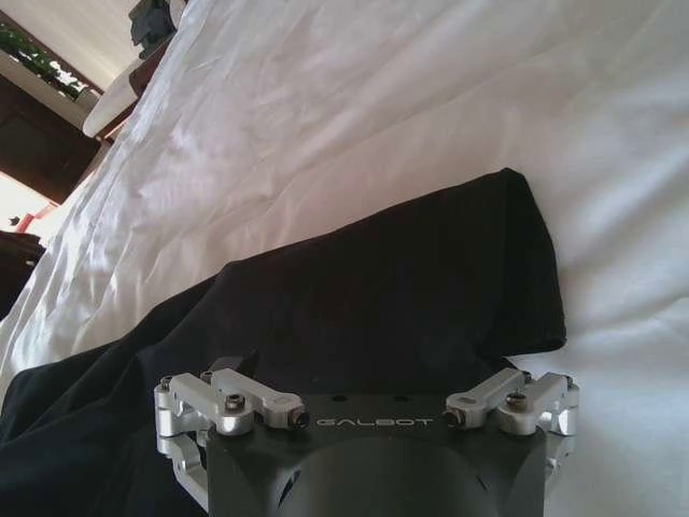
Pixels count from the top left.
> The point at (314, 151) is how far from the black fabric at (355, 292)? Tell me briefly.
205 mm or so.
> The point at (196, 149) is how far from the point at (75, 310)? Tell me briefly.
258 mm or so.
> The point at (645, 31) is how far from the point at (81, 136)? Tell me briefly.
5549 mm or so.
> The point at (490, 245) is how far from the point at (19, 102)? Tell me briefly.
5513 mm or so.
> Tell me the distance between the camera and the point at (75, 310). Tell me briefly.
Somewhere near 528 mm.
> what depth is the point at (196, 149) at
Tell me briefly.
Close to 565 mm.
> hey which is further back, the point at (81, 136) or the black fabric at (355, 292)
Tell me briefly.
Farther: the point at (81, 136)
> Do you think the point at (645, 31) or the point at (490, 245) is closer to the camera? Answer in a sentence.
The point at (490, 245) sits closer.
